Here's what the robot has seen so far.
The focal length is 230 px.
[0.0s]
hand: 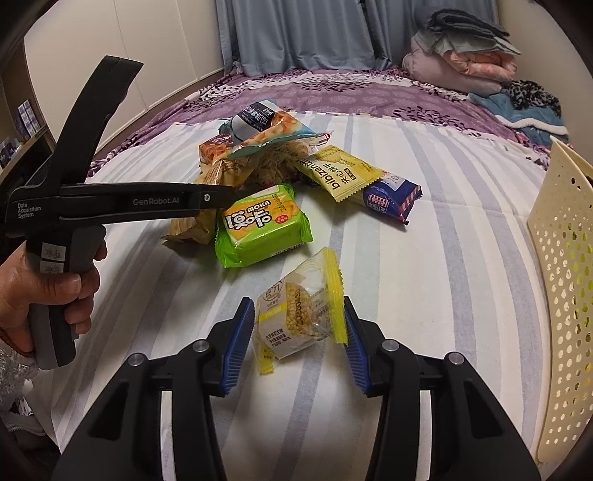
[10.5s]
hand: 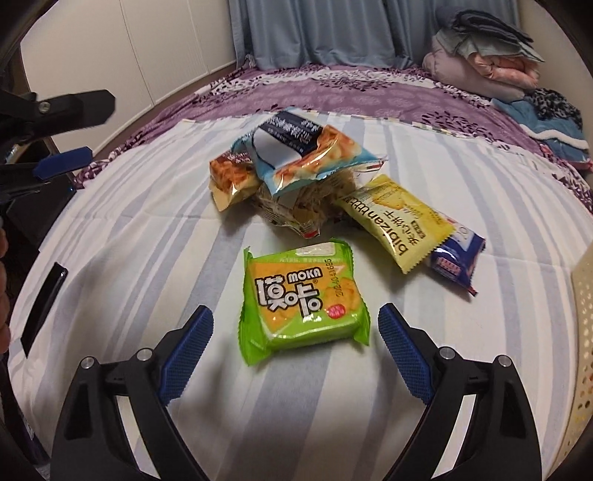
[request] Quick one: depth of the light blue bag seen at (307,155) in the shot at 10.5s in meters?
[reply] 0.138 meters
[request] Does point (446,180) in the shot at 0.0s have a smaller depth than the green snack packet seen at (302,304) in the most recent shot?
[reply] No
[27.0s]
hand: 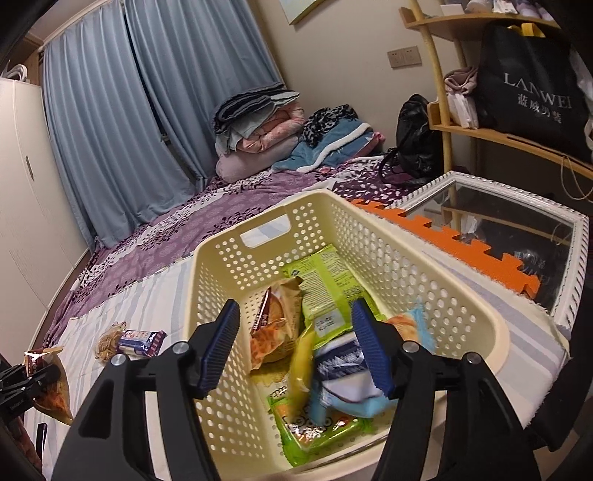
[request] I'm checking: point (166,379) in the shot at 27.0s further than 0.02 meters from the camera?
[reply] Yes
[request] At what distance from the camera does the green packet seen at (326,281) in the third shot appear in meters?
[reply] 0.247 meters
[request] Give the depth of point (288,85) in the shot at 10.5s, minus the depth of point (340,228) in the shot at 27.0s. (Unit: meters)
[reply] 0.489 meters
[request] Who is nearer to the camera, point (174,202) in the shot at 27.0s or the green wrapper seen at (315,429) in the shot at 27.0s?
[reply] The green wrapper seen at (315,429) in the shot at 27.0s
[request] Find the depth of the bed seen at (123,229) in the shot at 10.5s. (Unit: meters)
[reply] 0.230 meters
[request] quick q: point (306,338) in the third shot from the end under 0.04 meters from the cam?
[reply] No
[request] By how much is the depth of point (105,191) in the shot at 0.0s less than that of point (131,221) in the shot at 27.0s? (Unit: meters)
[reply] 1.234 meters
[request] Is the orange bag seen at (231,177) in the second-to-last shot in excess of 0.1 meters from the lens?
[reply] Yes
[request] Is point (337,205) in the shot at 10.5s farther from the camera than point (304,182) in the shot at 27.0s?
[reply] No
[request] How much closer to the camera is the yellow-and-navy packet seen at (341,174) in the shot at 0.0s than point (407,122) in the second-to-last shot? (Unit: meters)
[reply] 0.281 meters
